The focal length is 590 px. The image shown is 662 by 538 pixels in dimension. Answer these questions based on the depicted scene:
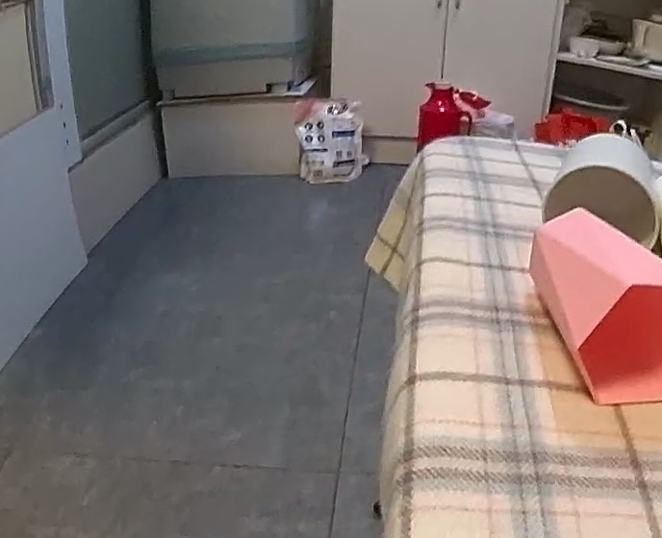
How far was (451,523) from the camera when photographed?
0.605 ft

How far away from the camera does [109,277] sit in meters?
1.427

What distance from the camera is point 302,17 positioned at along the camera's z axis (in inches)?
70.50

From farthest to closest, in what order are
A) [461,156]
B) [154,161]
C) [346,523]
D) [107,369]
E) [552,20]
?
1. [154,161]
2. [552,20]
3. [107,369]
4. [346,523]
5. [461,156]

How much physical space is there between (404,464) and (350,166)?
170.8 centimetres

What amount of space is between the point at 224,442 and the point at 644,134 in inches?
73.21

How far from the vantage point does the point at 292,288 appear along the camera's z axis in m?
1.321

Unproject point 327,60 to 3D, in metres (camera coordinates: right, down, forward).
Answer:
(-0.033, -0.736, 1.991)

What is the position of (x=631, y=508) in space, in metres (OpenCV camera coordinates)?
(0.110, 0.084, 0.183)

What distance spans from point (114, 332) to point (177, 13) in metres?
1.093

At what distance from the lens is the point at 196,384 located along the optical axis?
104.7 cm

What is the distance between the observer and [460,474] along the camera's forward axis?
0.666 ft

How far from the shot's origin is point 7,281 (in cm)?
115.7

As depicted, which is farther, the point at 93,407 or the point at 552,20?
the point at 552,20

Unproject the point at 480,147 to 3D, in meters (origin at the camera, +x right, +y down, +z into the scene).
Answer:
(0.137, -0.120, 0.548)

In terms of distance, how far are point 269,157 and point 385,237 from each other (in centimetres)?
142.9

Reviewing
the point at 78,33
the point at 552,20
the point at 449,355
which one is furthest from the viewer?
the point at 552,20

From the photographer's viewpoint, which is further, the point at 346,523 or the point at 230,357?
the point at 230,357

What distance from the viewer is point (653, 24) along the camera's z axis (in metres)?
1.735

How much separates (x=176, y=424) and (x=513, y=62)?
1489 millimetres

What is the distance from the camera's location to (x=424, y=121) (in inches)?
63.44

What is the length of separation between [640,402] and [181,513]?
72.3cm

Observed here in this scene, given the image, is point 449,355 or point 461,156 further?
point 461,156
